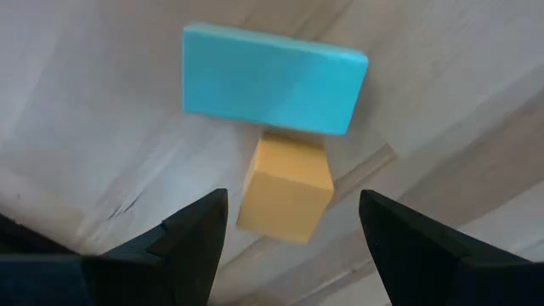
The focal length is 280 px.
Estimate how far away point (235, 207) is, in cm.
13.7
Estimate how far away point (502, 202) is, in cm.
13.0
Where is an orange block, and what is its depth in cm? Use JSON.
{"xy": [285, 189], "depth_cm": 9.7}
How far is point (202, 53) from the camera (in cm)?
8.6
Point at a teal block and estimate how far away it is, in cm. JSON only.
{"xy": [272, 80], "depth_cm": 9.0}
